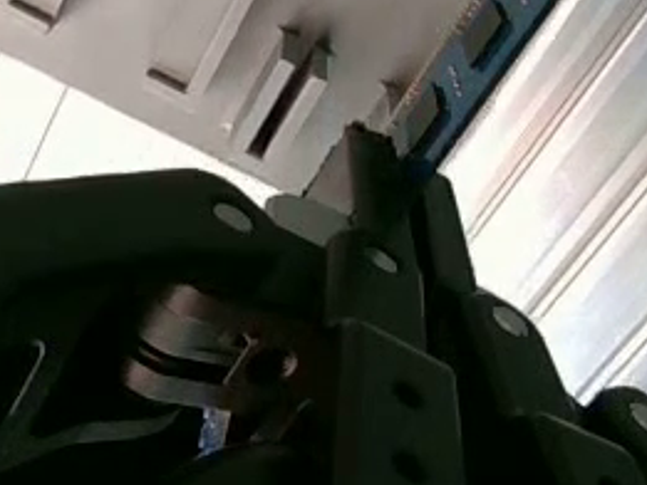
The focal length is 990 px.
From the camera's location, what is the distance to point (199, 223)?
0.113 metres

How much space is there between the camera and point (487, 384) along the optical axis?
0.116m

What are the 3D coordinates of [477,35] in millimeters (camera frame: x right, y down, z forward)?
(25, -33, 159)

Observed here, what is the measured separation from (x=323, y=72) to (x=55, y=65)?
84 mm

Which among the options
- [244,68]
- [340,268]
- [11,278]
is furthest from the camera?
[244,68]

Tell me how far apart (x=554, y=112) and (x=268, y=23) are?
94mm

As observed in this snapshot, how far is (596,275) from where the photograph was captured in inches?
13.51

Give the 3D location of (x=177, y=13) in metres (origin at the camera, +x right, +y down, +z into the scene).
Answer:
(-0.042, -0.066, 0.284)

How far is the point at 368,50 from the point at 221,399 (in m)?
0.200

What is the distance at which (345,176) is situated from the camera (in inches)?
6.07

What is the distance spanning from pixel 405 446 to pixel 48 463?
38mm

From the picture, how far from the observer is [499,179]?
0.324m

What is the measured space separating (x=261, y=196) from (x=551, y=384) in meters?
0.212

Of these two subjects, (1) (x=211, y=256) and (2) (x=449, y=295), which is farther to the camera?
(2) (x=449, y=295)

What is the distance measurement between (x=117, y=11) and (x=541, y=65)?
0.423 feet

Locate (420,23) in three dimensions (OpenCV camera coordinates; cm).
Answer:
(2.9, -6.5, 29.3)

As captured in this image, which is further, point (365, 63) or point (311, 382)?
point (365, 63)

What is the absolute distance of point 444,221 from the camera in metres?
0.151

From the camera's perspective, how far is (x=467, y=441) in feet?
0.370

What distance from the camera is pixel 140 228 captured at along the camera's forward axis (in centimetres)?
10.7

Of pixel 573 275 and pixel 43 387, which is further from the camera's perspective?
pixel 573 275

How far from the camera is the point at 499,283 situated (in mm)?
345

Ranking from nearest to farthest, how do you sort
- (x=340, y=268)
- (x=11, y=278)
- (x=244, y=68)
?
(x=11, y=278)
(x=340, y=268)
(x=244, y=68)
